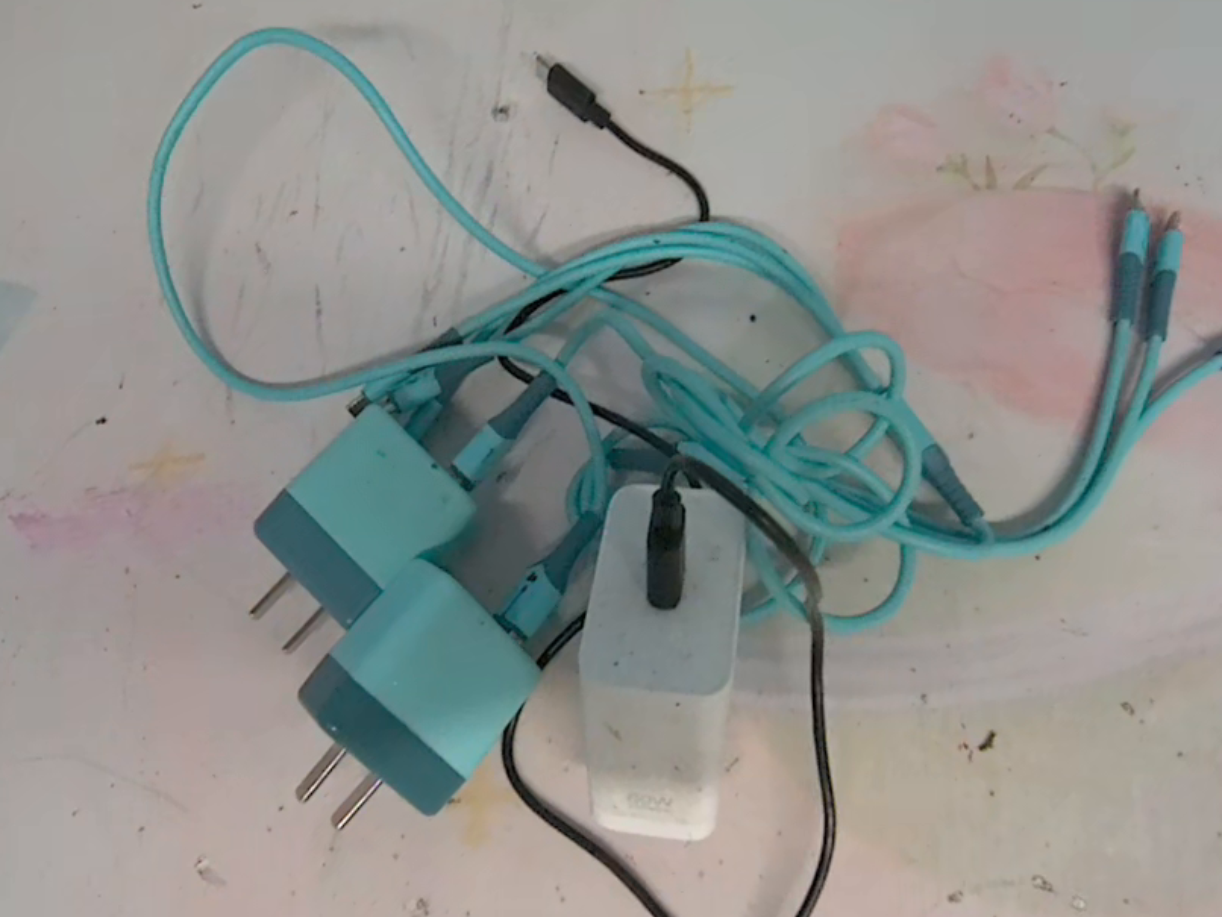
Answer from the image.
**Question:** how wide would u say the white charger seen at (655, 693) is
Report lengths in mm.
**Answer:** about 32 millimetres

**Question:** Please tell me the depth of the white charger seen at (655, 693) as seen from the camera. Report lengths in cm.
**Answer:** about 20.3 centimetres

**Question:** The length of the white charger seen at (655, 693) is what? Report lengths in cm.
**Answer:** about 8.1 centimetres

